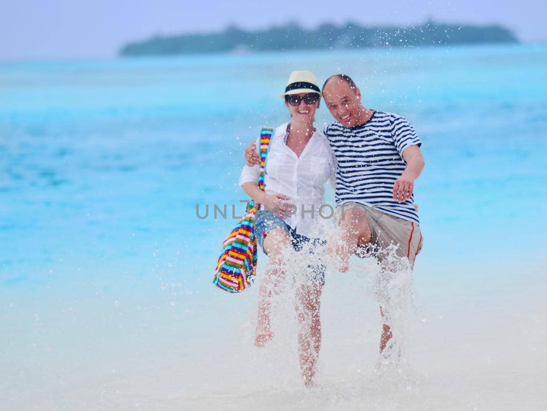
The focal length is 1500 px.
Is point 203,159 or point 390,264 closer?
point 390,264

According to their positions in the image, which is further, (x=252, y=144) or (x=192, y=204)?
(x=192, y=204)

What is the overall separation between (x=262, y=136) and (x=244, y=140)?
25.9 m

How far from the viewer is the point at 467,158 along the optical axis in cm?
2685

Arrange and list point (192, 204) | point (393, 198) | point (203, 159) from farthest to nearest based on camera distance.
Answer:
point (203, 159) → point (192, 204) → point (393, 198)

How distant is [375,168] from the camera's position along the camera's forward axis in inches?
318

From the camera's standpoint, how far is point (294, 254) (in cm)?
806

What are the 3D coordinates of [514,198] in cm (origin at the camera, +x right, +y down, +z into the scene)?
(313, -9, 1939)

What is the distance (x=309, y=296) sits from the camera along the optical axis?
27.0 feet

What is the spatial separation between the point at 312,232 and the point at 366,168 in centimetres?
47

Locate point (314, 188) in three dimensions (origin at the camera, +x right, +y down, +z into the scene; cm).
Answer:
(23, -9, 826)

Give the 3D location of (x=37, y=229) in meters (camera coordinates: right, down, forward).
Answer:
(-2.83, 0.29, 17.90)

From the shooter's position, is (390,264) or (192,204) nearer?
(390,264)

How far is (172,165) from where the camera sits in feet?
90.2

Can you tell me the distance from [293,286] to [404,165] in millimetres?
895

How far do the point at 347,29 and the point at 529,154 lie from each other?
6.82 m

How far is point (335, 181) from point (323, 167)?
34 centimetres

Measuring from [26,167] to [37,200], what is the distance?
7074mm

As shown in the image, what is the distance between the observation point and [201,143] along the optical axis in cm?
3412

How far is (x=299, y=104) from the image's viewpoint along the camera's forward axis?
8251 millimetres

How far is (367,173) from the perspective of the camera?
26.6ft

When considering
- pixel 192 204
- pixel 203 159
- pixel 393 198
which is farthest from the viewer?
pixel 203 159

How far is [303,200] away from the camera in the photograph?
26.8 feet
